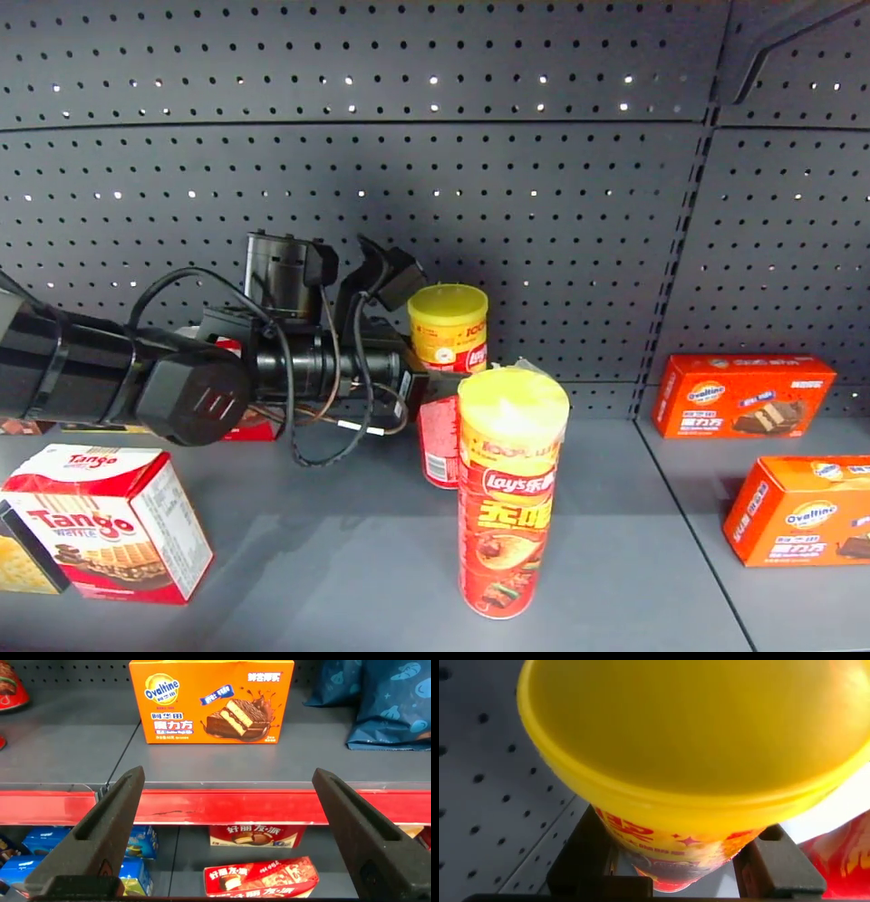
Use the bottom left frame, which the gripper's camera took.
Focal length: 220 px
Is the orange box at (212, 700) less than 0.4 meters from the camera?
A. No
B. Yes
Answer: B
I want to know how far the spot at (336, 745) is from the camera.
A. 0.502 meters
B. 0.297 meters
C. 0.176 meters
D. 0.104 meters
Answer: B
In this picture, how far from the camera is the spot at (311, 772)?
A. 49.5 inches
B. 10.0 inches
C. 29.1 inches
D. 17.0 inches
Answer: B
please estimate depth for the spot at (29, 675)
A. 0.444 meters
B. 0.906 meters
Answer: A
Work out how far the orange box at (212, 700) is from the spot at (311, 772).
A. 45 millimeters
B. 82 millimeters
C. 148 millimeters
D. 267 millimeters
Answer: C
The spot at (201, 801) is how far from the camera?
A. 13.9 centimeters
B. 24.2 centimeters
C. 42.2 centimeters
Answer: B
